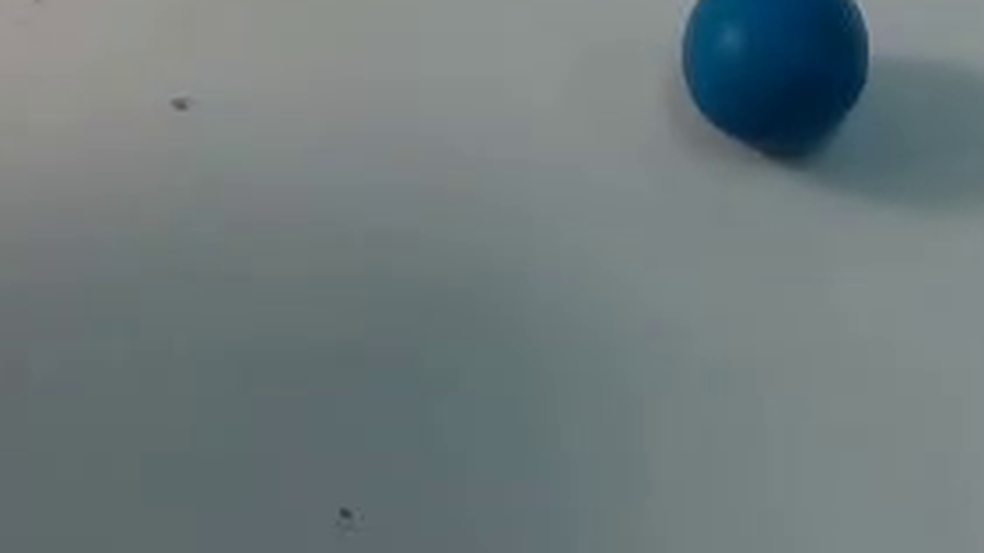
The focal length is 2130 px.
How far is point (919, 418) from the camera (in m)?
0.450
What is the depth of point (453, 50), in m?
0.502
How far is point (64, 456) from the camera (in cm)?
44.5
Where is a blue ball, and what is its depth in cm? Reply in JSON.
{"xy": [779, 33], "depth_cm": 46.0}
